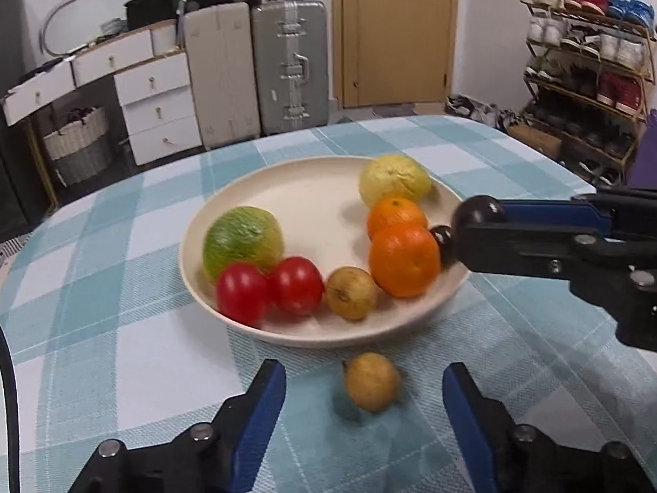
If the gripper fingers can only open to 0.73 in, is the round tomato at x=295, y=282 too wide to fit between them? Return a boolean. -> True
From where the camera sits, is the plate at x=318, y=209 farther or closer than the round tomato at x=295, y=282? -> Farther.
